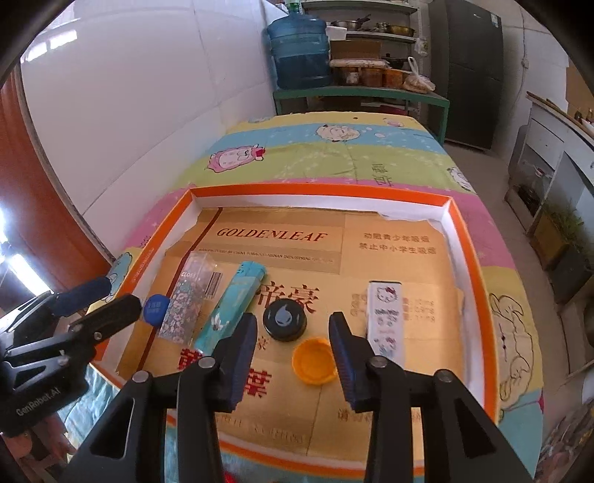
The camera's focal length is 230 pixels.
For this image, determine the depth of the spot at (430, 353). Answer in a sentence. I'd estimate 13.0 cm.
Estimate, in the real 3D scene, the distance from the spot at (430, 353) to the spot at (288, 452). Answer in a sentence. I'd say 11.6 cm.
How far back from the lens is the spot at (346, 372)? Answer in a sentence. Its depth is about 8.0 cm.
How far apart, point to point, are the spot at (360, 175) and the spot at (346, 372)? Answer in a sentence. I get 26.2 cm.
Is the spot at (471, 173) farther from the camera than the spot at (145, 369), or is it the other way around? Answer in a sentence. It would be the spot at (471, 173).
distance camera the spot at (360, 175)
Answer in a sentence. It's roughly 28.1 cm from the lens.
